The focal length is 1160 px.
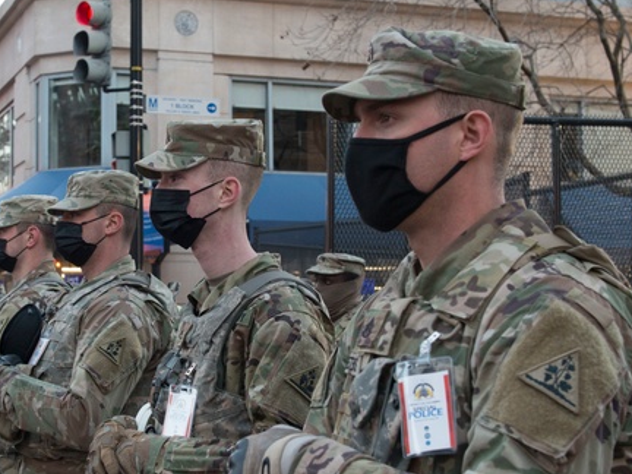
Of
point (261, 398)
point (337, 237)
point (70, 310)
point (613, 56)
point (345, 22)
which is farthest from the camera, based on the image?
point (345, 22)

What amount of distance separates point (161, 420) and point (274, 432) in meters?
1.26

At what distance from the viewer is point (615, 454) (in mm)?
2139

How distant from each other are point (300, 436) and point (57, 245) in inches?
103

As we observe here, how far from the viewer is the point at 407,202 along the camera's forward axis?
7.57 feet

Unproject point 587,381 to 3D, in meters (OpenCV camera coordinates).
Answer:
(0.44, 0.24, 1.94)

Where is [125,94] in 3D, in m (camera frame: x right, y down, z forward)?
(-3.56, -2.67, 21.42)

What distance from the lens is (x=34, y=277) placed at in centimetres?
516

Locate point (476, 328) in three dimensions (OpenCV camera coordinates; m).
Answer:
(0.28, 0.16, 2.06)

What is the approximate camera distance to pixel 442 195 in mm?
2305

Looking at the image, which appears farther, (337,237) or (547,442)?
(337,237)

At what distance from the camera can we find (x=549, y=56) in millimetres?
22728

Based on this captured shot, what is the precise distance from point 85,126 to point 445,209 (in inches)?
784

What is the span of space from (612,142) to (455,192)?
24.4 ft

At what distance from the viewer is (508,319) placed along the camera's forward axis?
78.8 inches

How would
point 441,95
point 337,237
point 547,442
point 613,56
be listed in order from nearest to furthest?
point 547,442 < point 441,95 < point 337,237 < point 613,56

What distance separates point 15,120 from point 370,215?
2175cm

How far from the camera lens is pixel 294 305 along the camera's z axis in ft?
10.6

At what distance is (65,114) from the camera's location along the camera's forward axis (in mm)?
21723

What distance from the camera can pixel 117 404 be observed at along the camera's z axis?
386 centimetres

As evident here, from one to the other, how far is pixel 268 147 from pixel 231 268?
58.1 ft

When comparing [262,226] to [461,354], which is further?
[262,226]

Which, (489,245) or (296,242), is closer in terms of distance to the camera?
(489,245)
